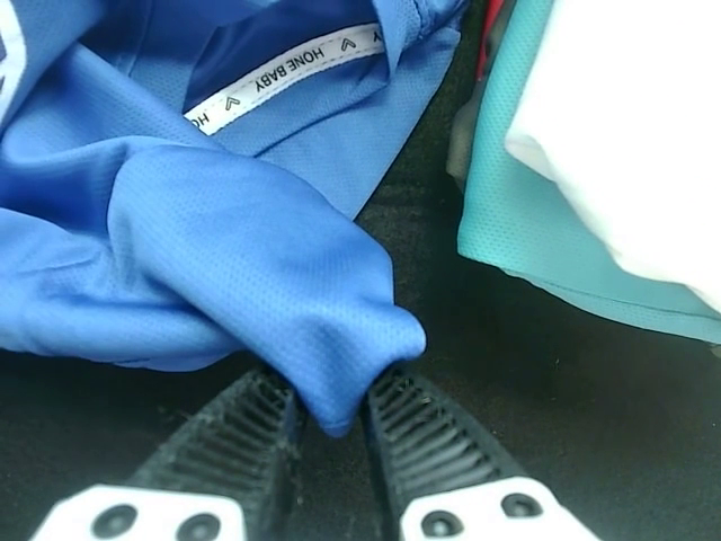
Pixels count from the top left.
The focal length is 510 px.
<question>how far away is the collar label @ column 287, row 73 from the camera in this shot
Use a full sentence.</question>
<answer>The collar label @ column 287, row 73 lies at roughly 6.7 inches from the camera.</answer>
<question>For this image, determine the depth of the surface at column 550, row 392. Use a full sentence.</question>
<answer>The camera sees the surface at column 550, row 392 at a depth of 7.9 inches.</answer>
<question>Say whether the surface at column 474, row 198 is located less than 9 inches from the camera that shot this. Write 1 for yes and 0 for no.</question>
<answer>1</answer>
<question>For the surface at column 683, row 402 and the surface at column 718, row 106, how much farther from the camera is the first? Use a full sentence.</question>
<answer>The surface at column 683, row 402 sits deeper in the scene than the surface at column 718, row 106, by 3.4 inches.</answer>
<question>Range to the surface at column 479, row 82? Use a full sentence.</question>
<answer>The camera's distance to the surface at column 479, row 82 comes out to 6.4 inches.</answer>
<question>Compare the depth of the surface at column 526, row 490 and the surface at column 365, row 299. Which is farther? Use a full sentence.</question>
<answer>Seen from the camera, of the surface at column 526, row 490 and the surface at column 365, row 299 the further one is the surface at column 365, row 299.</answer>
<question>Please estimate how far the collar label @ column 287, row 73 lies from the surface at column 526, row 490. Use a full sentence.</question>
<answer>The Euclidean distance from the collar label @ column 287, row 73 to the surface at column 526, row 490 measures 5.6 inches.</answer>
